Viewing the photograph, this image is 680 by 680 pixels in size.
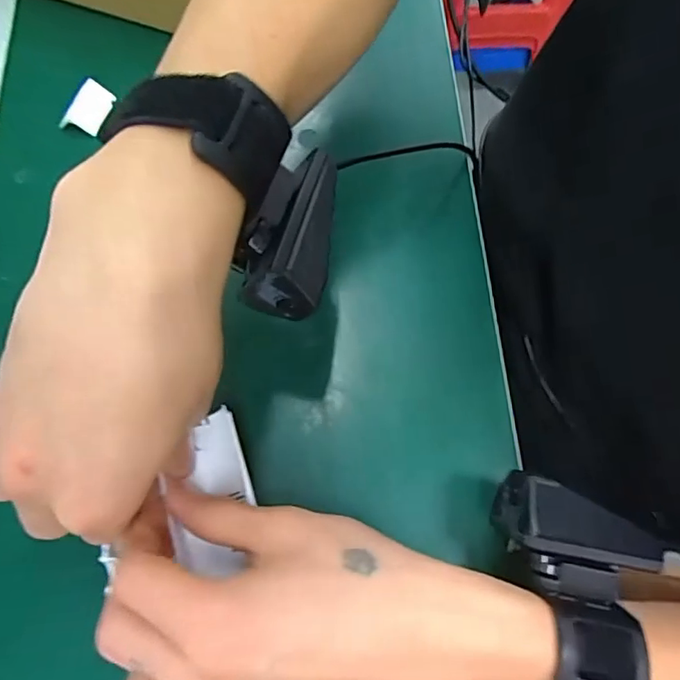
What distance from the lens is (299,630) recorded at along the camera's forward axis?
184 mm

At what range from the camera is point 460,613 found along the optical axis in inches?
7.58

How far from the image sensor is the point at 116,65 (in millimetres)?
360

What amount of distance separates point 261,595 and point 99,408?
3.39 inches

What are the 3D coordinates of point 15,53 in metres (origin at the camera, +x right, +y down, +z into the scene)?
(-0.216, -0.191, 0.357)

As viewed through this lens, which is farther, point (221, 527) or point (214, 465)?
point (214, 465)

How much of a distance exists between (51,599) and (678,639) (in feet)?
0.916

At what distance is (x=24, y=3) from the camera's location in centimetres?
37.2

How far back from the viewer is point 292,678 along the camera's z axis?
18.3 cm

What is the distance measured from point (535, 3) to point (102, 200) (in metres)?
1.119

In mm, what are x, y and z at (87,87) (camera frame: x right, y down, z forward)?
(-158, -158, 334)

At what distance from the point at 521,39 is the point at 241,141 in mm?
1124

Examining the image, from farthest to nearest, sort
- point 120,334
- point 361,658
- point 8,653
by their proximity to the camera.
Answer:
1. point 8,653
2. point 361,658
3. point 120,334

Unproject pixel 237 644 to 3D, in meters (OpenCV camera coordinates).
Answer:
(-0.034, 0.102, 0.179)

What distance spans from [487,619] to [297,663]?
0.069m

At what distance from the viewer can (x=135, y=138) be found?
0.562 feet

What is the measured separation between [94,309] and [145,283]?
16 millimetres

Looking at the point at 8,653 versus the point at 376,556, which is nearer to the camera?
the point at 376,556

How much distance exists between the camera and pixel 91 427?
0.165 m

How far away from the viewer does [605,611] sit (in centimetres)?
21.1

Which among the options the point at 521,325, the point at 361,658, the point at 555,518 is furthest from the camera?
the point at 521,325

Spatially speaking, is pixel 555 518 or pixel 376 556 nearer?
pixel 376 556

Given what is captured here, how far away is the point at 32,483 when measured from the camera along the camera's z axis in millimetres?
174
